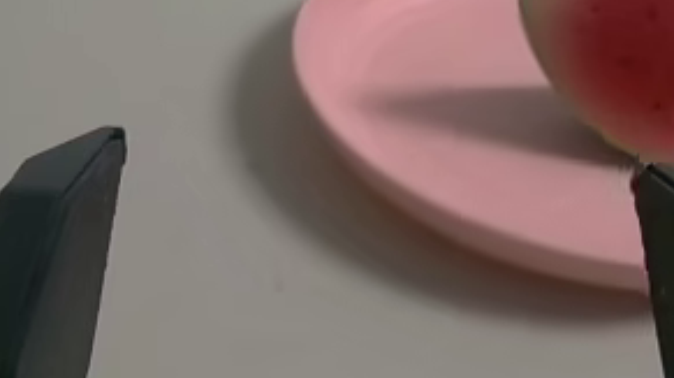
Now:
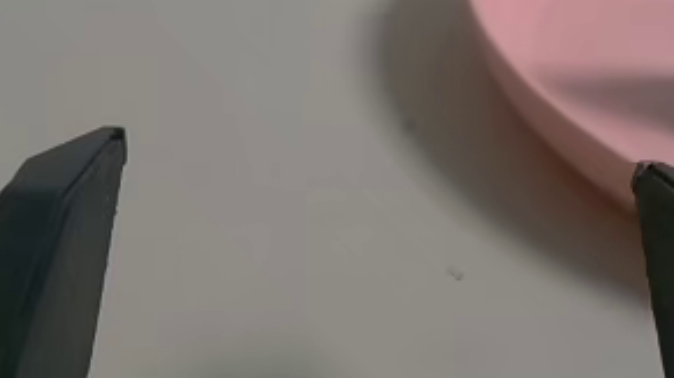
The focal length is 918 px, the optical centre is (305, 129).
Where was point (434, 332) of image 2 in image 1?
[257, 333]
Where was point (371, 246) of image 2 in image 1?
[213, 270]
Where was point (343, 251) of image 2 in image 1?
[190, 276]
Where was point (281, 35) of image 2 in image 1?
[147, 98]
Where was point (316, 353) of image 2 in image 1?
[165, 358]
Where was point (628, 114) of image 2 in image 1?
[429, 139]
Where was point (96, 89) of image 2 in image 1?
out of view
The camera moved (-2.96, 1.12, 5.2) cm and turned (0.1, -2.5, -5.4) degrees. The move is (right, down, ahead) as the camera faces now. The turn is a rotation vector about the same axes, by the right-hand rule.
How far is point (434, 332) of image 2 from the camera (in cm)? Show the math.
Same point in image 1: (257, 333)
Lens distortion: small
Without the rotation = (257, 333) rotated by (-0.1, 2.5, 5.4) degrees = (278, 331)
Parallax in x = 278 - 434 = -156 px
Pixels from centre = 278 - 305 = -27 px
Depth = (focal length × move right - pixels from centre × move ahead) / parallax = (918 × (-2.96) - (-27) × 5.2) / (-156) = (-2717.28 - (-140.4)) / (-156) = -2576.88 / (-156) = 16.5 cm
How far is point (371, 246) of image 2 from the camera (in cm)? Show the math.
Same point in image 1: (213, 270)
Lens distortion: small
Without the rotation = (213, 270) rotated by (-0.1, 2.5, 5.4) degrees = (240, 264)
Parallax in x = 240 - 371 = -131 px
Pixels from centre = 240 - 305 = -65 px
Depth = (focal length × move right - pixels from centre × move ahead) / parallax = (918 × (-2.96) - (-65) × 5.2) / (-131) = (-2717.28 - (-338)) / (-131) = -2379.28 / (-131) = 18.2 cm
